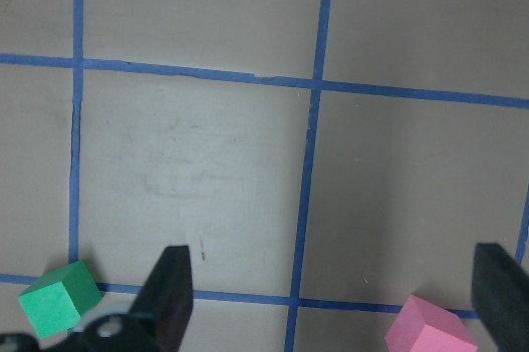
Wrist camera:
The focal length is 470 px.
1. If a detector's box for the green cube seen at x=64, y=293 landed squarely on the pink cube seen at x=433, y=348, is the box displaced to the left or right of where it belongs?
Right.
2. Going by the picture, should the green cube seen at x=64, y=293 be shifted right or left to make it more off-centre?
Left.
3. If the image were displayed upside down on a monitor, which of the pink cube seen at x=433, y=348 or the green cube seen at x=64, y=293 would a viewer see further up the screen?
The pink cube.
